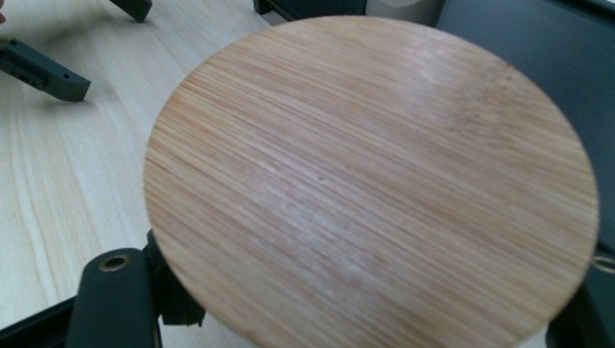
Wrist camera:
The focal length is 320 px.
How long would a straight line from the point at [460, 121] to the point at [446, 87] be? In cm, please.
1.0 cm
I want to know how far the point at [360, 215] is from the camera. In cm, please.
6.1 cm
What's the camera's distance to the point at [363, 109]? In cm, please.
7.4 cm
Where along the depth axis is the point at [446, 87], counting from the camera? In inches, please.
3.0 in
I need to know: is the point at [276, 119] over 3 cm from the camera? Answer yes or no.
yes
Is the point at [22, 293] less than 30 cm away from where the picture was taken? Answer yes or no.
yes
